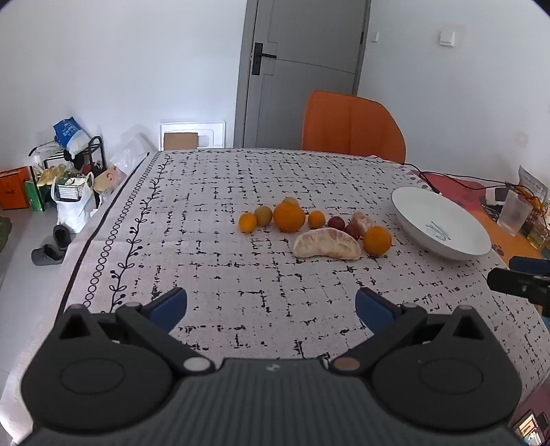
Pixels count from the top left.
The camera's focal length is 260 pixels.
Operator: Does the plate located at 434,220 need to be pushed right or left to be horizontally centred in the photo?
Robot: Left.
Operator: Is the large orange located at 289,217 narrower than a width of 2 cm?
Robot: No.
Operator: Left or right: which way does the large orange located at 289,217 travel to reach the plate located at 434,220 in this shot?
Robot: Right.
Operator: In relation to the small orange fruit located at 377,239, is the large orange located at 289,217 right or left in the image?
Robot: Left.
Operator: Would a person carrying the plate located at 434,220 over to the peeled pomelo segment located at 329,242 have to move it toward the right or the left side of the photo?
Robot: Left.
